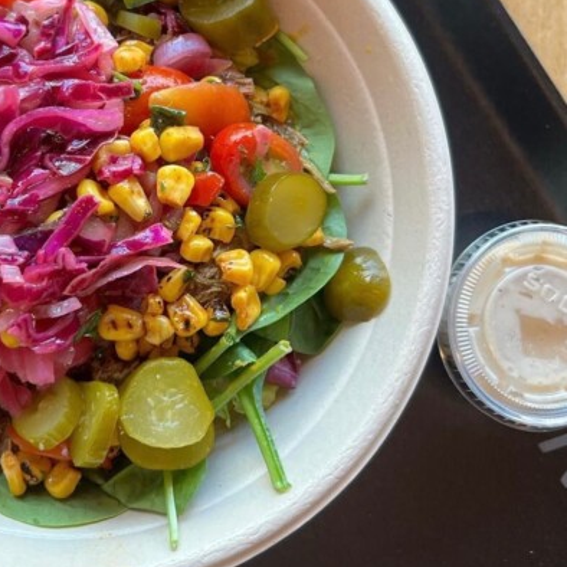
What's the depth of the pickle slice seen at (235, 19) in this frame?

15.5 inches

For this image, determine the depth of the cherry tomato half seen at (206, 105).

15.1 inches

Could you estimate how far pixel (153, 471) is from the camera?

15.3 inches

How far back from the lens is pixel (324, 243)?

15.5 inches

